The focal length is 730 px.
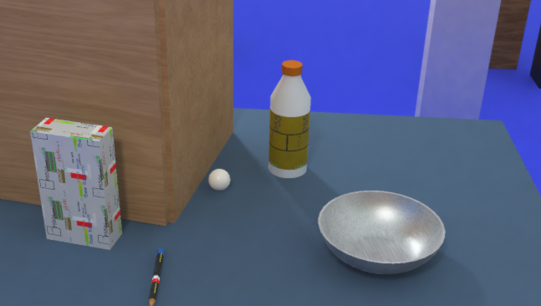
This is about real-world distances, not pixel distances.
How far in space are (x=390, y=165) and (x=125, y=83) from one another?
1.542ft

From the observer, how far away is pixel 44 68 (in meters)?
0.93

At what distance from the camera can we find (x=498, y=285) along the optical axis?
0.91m

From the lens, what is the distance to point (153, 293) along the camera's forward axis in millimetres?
871

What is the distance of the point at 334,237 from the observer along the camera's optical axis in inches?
38.10

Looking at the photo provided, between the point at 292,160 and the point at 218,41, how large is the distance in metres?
0.21

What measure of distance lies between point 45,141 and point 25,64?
0.11m

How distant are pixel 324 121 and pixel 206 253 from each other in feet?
1.42

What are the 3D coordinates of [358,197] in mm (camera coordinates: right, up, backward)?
(122, -62, -1009)

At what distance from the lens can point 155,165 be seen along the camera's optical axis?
0.96 metres

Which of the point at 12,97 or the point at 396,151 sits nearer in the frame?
the point at 12,97

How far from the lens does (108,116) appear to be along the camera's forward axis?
0.94 metres

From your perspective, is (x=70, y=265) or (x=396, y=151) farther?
(x=396, y=151)

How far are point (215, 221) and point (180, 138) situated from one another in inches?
5.06

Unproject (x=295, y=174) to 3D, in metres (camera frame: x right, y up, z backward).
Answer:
(0.039, -0.033, -1.126)

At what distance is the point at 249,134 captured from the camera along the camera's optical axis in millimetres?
1251

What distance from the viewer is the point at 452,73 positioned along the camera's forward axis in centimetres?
204.7

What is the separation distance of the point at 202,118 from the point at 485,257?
44.5 centimetres

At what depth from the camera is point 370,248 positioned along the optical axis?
966 millimetres

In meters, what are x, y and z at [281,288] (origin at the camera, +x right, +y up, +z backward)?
(0.013, -0.167, -0.898)
